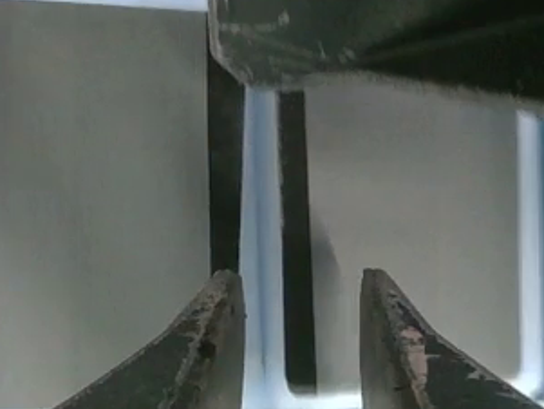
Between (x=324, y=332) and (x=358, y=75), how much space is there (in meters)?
0.07

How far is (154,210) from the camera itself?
6.65 inches

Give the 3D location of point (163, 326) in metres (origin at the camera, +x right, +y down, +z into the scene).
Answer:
(-0.023, 0.026, 0.170)

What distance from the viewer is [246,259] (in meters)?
0.17

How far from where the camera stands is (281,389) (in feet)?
0.57

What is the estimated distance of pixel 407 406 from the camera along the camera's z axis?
0.09 m

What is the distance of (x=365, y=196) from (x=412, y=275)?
21mm

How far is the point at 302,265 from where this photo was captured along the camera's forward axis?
0.17 m

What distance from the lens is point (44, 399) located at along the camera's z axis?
171 millimetres

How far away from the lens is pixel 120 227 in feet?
0.55

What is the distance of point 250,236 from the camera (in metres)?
0.17

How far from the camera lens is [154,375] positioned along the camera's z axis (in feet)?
0.31

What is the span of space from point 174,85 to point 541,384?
11.0 centimetres

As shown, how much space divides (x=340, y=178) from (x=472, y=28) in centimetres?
7.4

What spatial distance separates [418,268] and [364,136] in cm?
3.2

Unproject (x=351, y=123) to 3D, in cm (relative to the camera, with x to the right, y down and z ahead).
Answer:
(1.8, -1.8, 17.0)

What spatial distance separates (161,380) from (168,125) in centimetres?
8.4

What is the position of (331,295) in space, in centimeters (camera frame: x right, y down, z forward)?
(1.3, 2.0, 17.3)
